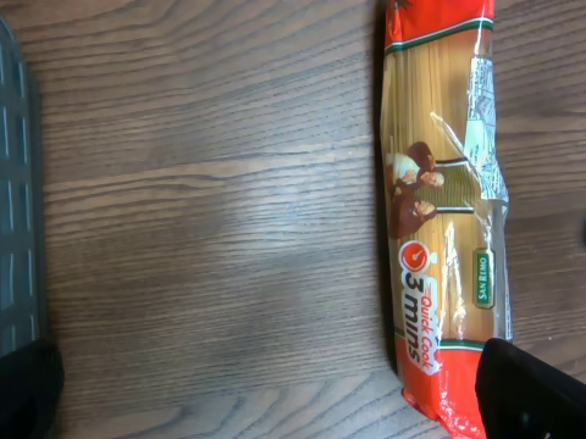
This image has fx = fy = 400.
Give a pixel on the packet, and its distance along the optical axis in cm. (Use none if it's out of view.)
(444,220), 23 cm
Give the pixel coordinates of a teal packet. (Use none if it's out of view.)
none
How much distance separates the camera from the surface at (289,193)? Roughly is fine.
27 cm
